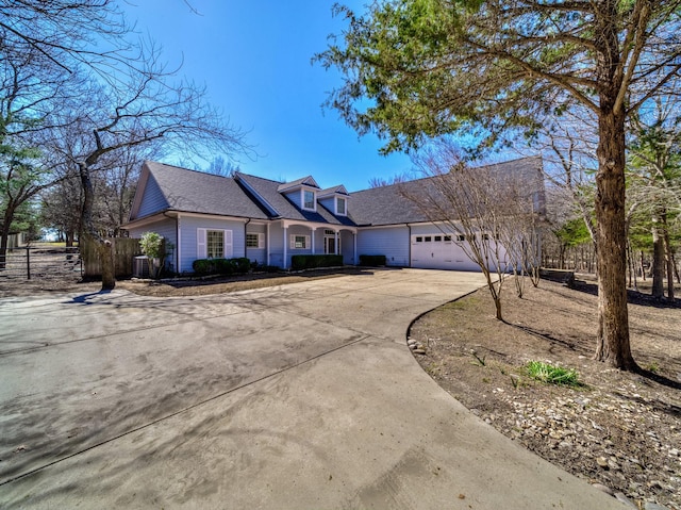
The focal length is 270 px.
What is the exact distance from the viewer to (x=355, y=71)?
4273mm

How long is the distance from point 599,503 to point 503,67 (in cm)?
499

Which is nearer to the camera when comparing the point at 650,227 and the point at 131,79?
the point at 131,79

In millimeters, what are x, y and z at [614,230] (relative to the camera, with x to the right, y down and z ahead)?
(3666, -327, 3570)

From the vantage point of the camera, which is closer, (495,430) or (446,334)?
(495,430)

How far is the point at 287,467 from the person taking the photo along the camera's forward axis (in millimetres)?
1811

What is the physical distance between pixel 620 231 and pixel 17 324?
10053 mm

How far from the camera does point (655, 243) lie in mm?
10367

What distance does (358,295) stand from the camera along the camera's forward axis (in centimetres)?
801

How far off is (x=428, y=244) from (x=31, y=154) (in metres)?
17.8

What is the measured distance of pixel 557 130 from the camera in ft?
29.2

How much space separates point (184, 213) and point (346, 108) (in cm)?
980

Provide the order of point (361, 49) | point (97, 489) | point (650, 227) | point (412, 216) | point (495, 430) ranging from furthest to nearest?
point (412, 216)
point (650, 227)
point (361, 49)
point (495, 430)
point (97, 489)

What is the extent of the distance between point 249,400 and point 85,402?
1567 mm

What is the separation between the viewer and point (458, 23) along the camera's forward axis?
3.19m

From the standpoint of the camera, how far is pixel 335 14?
3910 mm

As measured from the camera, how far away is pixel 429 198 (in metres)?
5.95

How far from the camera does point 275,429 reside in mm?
2199

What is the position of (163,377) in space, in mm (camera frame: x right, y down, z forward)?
(-2039, 1408, 3070)

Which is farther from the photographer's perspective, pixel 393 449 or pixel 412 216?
pixel 412 216

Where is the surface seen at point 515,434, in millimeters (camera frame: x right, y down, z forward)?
(1429, 1468, 2178)

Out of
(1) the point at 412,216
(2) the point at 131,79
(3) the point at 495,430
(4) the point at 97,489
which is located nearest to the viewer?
(4) the point at 97,489

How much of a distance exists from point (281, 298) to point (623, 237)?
699 centimetres
